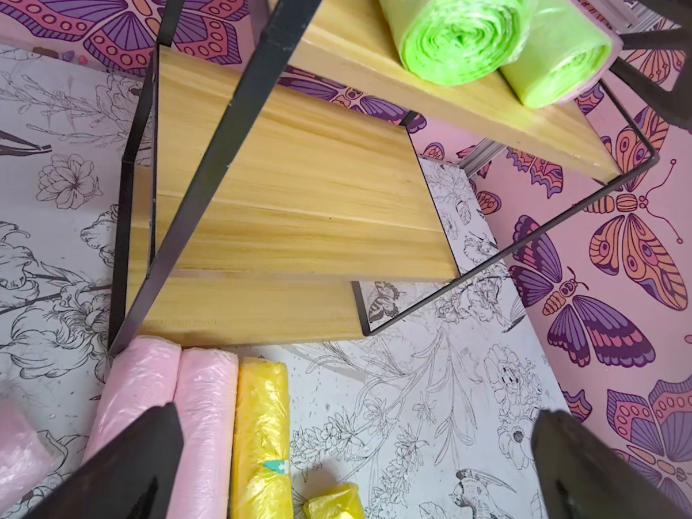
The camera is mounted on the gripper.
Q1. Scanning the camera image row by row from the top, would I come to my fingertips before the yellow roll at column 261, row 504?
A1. Yes.

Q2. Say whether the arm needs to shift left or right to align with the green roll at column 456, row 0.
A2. Easy: right.

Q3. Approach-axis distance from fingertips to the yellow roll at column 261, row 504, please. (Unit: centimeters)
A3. Close to 12 centimeters.

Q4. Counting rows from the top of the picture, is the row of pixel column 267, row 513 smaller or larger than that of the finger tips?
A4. The row number is larger for pixel column 267, row 513.

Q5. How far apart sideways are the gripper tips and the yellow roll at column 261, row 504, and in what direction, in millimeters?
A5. For the yellow roll at column 261, row 504: 82 millimeters left.

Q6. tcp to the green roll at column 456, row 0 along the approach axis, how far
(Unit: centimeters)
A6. 10 centimeters along the approach axis.

